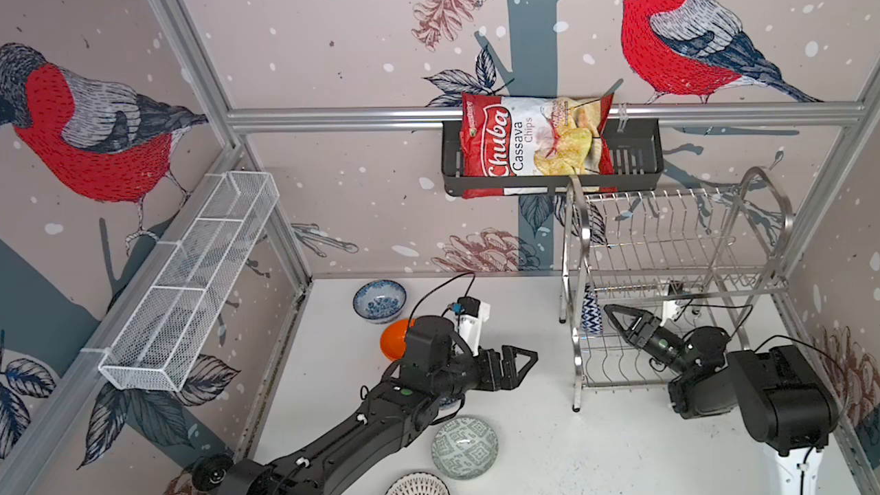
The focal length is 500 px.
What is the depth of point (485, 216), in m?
1.177
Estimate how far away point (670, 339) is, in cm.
90.8
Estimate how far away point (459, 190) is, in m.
0.948
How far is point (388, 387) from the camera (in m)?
0.665
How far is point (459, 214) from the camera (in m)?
1.173
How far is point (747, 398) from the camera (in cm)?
64.4
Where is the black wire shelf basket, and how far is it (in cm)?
(631, 177), 96.4 cm
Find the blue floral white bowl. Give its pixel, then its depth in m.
(380, 300), 1.177 m
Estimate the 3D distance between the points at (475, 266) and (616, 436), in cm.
56.8
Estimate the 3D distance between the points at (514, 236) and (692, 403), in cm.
59.0
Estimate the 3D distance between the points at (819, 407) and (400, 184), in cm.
90.1
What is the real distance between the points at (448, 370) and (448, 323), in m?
0.073
